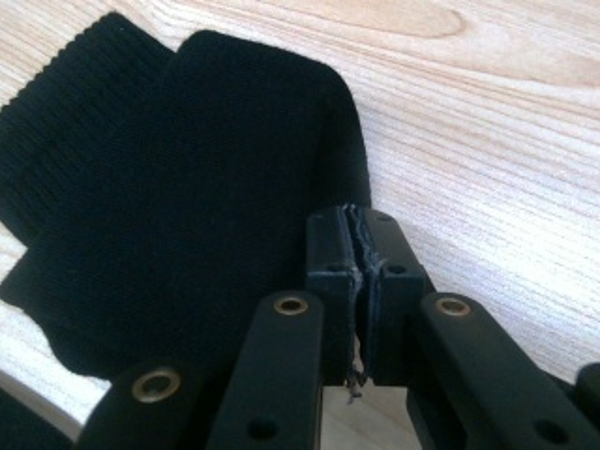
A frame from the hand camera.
[request] Of point (x=66, y=134) and point (x=195, y=195), which one is farther from the camera?
a. point (x=195, y=195) b. point (x=66, y=134)
[reply] b. point (x=66, y=134)
[request] Who's closer to the camera, the folded black sock located at (x=182, y=188) or point (x=327, y=47)?
a. point (x=327, y=47) b. the folded black sock located at (x=182, y=188)
[reply] b. the folded black sock located at (x=182, y=188)
[request] Tell me if point (x=36, y=269) is nearer to the camera than 0.04 m.
a. Yes b. No
[reply] b. No
[request] How far is the folded black sock located at (x=182, y=188) from point (x=195, y=195)? In m, please.
[reply] 0.004 m
[request] Let me check the distance from point (x=327, y=47) to point (x=66, y=134).
a. 0.155 m b. 0.280 m c. 0.085 m
[reply] c. 0.085 m
[request] I'm trying to tell which is farther from the camera, point (x=244, y=269) or point (x=104, y=117).
a. point (x=244, y=269) b. point (x=104, y=117)
[reply] b. point (x=104, y=117)
